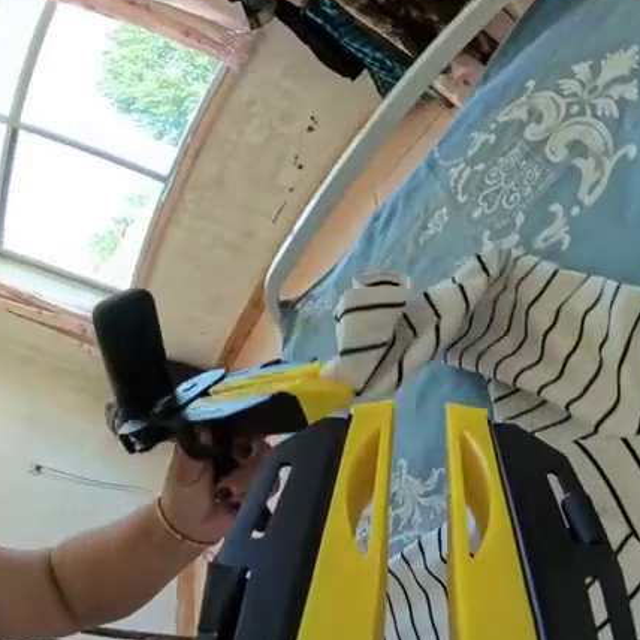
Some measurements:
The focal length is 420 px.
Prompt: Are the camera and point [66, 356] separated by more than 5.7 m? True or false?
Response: False.

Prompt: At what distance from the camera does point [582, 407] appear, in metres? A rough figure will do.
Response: Around 0.26 m.

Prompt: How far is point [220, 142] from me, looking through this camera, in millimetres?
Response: I'd say 3145 mm.

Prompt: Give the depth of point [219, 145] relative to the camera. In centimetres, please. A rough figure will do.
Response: It's 316 cm away.

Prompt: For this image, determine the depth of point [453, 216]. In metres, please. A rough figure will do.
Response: The depth is 0.58 m.

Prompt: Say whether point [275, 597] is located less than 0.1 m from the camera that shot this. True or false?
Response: True.

